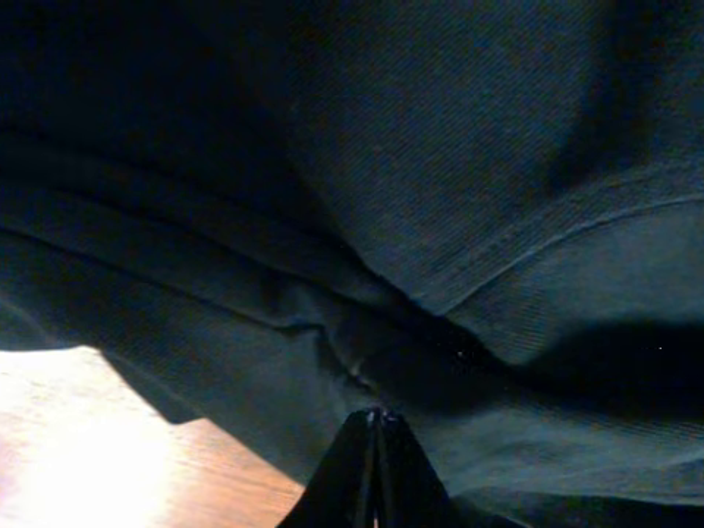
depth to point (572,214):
9 cm.
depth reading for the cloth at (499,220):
10 cm.
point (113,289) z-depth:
13 cm.
